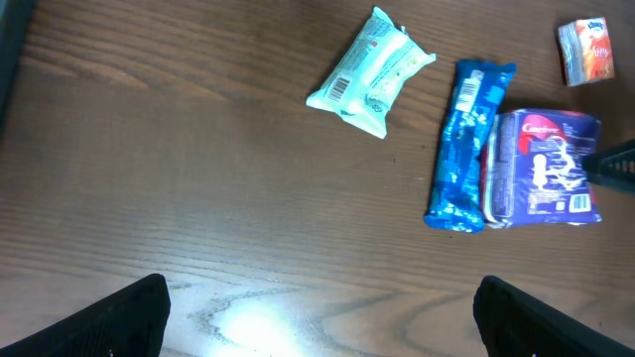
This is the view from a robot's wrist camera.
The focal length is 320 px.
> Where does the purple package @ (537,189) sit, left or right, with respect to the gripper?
right
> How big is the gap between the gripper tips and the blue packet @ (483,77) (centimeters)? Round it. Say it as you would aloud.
thirty-three centimetres
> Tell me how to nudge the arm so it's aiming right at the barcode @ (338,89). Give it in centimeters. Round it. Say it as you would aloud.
right two centimetres, up one centimetre
